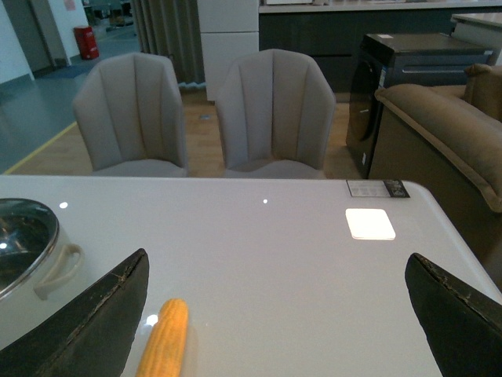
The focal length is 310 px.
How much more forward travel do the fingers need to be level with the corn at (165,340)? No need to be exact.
About 6 in.

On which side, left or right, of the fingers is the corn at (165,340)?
Left.

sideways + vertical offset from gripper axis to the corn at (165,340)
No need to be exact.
4 in left, then 11 in down.

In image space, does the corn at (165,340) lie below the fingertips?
Yes.

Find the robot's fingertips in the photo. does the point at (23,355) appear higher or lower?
Lower.

